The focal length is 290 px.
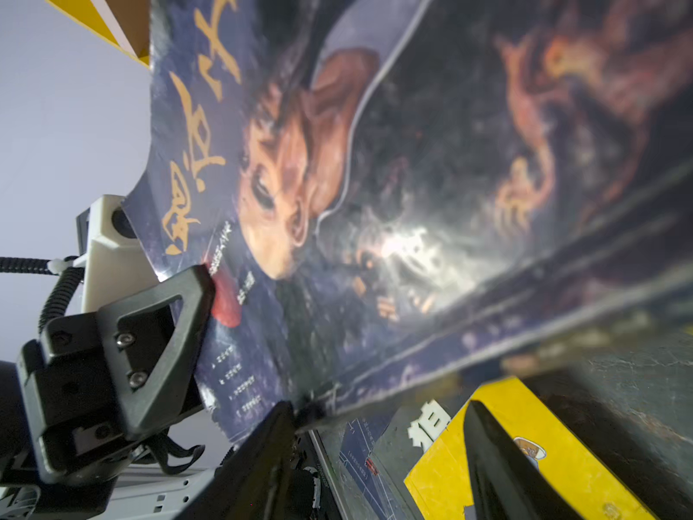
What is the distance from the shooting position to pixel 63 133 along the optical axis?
0.523 m

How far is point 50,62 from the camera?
0.496m

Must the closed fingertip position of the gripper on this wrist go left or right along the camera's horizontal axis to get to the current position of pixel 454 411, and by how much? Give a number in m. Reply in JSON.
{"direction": "right", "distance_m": 0.097}

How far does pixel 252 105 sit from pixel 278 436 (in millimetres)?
92

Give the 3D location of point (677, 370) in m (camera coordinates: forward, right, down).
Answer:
(0.191, 0.244, 0.077)

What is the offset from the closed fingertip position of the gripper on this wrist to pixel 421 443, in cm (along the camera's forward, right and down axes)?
(19.6, 6.7, 12.4)

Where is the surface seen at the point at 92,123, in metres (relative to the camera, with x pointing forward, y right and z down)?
(0.530, -0.419, -0.213)

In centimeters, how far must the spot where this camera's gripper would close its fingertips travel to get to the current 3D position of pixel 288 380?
3.8

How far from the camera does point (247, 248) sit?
119mm

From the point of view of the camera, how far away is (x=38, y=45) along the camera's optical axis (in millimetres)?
488

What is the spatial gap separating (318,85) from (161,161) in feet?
0.384

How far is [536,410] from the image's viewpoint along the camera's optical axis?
8.66 inches

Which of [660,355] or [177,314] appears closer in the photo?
[177,314]

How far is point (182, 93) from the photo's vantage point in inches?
4.77

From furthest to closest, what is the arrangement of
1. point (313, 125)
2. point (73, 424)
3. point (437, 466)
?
point (437, 466) > point (73, 424) > point (313, 125)

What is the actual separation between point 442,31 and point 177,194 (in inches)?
5.54

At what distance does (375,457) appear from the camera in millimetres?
341

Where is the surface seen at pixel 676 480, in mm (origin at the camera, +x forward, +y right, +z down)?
(177, 223, 140)

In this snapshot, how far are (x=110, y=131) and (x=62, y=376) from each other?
526mm

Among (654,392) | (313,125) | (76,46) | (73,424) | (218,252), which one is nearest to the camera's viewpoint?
(313,125)

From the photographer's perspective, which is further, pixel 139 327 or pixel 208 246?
pixel 139 327

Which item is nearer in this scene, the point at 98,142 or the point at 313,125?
the point at 313,125

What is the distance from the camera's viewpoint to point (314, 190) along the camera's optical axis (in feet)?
0.266

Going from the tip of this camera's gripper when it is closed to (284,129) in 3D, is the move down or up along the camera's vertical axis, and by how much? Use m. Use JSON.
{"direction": "up", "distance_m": 0.082}

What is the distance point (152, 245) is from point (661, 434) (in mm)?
358

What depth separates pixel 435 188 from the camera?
54 millimetres
